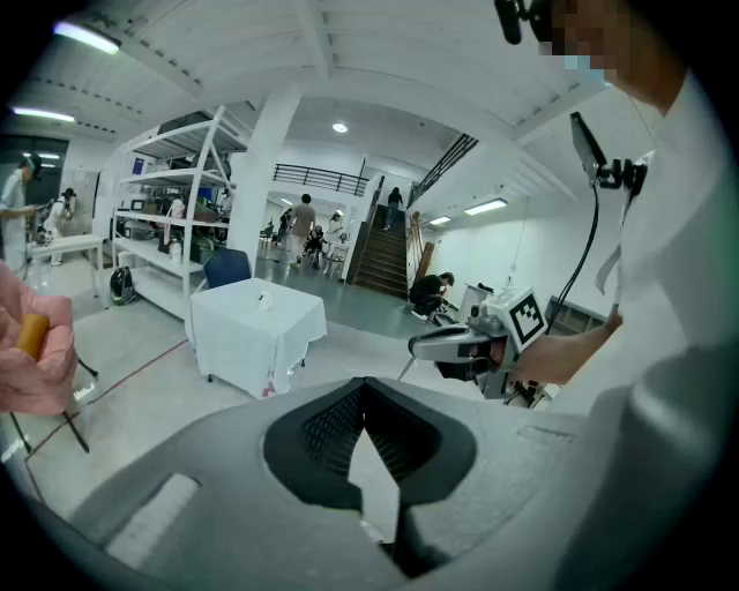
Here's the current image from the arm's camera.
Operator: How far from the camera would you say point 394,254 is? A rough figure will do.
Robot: The distance from the camera to point 394,254 is 442 centimetres.
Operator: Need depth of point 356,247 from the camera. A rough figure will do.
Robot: From the viewpoint of this photo, point 356,247 is 343 centimetres away.
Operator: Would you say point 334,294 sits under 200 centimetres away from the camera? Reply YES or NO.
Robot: NO
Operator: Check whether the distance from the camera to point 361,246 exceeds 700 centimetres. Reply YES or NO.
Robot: NO
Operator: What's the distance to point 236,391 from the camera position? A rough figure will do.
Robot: In camera coordinates, point 236,391 has a depth of 97 centimetres.
